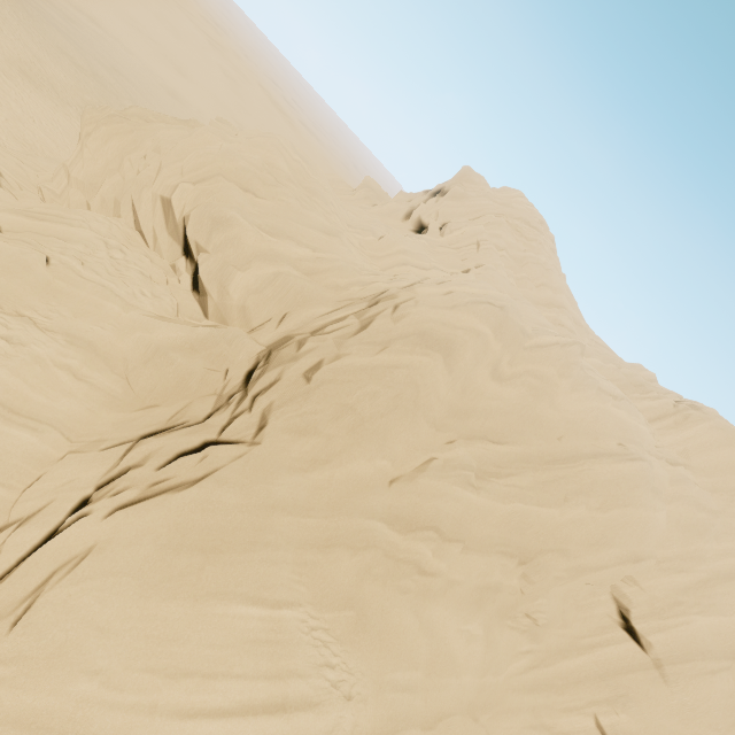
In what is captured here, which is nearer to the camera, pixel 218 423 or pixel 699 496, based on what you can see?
pixel 218 423

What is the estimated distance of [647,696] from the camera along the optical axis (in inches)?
472

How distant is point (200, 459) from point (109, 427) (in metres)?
4.73

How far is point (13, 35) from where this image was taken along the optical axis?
3638 centimetres

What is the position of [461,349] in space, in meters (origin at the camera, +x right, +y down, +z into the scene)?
(2.54, -0.48, 9.96)

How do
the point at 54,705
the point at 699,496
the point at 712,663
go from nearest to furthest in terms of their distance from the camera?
the point at 54,705 → the point at 712,663 → the point at 699,496

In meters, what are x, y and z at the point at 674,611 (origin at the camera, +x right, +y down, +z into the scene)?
(10.42, 8.28, 12.47)

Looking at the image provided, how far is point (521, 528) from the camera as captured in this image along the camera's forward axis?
1106 cm

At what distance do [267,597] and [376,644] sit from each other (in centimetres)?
294

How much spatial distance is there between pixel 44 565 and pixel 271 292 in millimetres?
9007

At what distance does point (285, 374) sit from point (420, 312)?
3971 mm

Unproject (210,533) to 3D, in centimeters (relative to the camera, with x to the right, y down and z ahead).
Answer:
(-334, 353, 782)

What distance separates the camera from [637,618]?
1267 cm

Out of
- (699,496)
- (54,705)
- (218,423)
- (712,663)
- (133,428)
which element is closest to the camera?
(54,705)

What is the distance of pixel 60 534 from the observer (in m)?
7.56

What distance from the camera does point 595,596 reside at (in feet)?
43.8

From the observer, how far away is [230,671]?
688 centimetres

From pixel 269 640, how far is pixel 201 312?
39.3ft

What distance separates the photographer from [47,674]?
6141 millimetres

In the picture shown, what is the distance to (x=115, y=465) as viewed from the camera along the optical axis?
975cm

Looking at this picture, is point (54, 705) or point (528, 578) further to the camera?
point (528, 578)

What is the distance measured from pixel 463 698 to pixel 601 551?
6209mm

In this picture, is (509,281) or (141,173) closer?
(141,173)
